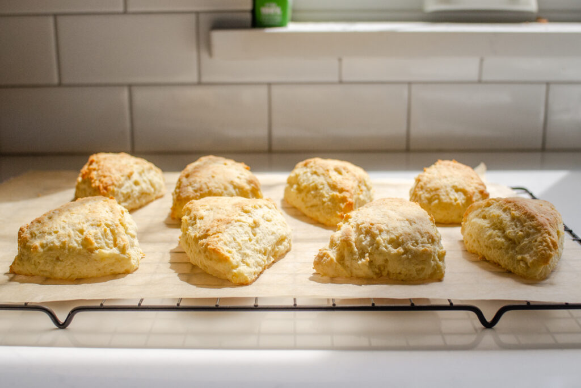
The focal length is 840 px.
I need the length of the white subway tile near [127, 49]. about 14.3cm
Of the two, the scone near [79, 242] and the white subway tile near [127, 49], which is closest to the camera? the scone
